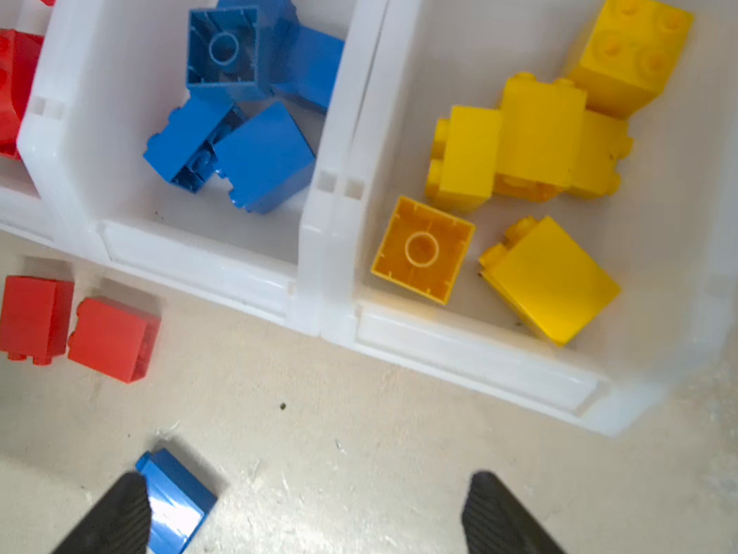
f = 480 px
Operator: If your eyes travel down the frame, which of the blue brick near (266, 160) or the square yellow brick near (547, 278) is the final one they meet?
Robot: The square yellow brick.
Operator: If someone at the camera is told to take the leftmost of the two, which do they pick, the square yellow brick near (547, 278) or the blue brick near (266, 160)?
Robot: The blue brick.
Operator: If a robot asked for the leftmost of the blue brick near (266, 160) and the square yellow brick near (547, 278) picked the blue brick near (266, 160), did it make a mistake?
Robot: No.
